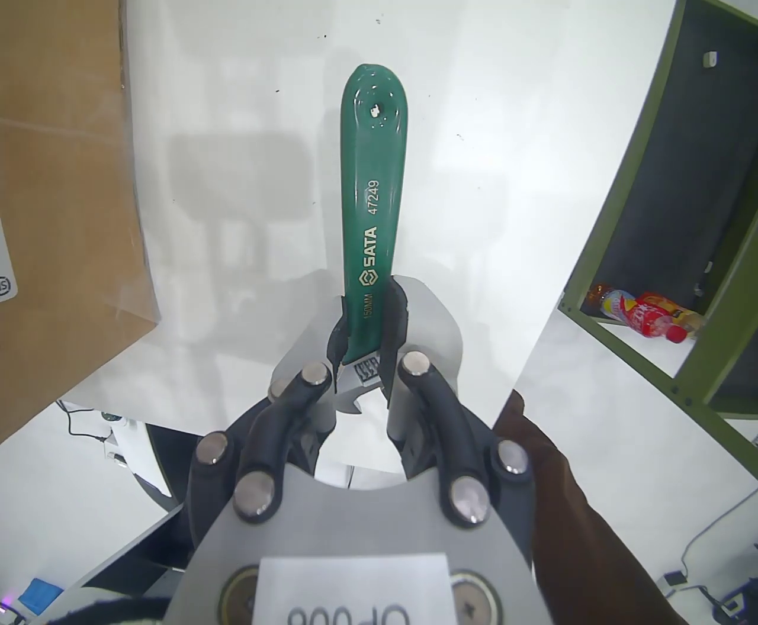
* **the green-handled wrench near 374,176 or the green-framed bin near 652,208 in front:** The green-handled wrench.
